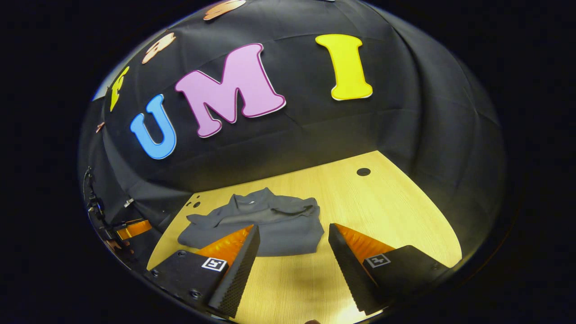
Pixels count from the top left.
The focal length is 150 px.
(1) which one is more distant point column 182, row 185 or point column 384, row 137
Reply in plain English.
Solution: Point column 182, row 185 is the more distant one.
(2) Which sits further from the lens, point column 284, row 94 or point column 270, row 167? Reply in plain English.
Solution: The more distant is point column 270, row 167.
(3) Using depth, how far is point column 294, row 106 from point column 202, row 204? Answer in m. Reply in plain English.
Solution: Best guess: 0.70 metres.
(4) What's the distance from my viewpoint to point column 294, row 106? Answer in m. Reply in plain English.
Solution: I'd estimate 0.44 metres.
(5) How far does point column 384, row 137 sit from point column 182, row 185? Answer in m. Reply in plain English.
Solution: ~1.09 metres
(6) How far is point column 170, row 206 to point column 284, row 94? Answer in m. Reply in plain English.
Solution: It comes to 0.98 metres.
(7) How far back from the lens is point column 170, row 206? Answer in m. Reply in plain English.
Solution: Roughly 0.68 metres.
